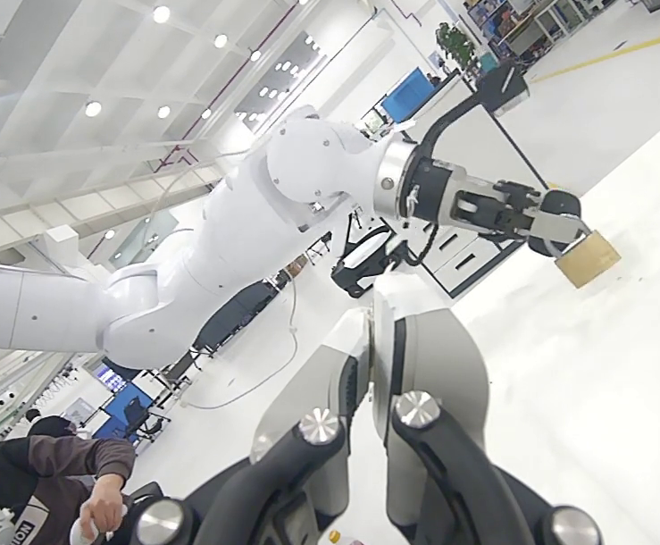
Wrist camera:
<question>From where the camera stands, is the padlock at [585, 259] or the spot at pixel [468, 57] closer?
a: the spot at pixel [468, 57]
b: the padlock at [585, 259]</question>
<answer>b</answer>
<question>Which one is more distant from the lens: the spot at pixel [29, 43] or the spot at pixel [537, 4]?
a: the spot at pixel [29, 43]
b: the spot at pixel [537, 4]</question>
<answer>b</answer>
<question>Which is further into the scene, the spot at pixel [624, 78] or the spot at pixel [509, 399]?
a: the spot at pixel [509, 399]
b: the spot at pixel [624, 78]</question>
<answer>b</answer>
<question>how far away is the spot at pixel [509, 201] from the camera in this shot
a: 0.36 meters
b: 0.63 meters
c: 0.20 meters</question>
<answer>a</answer>
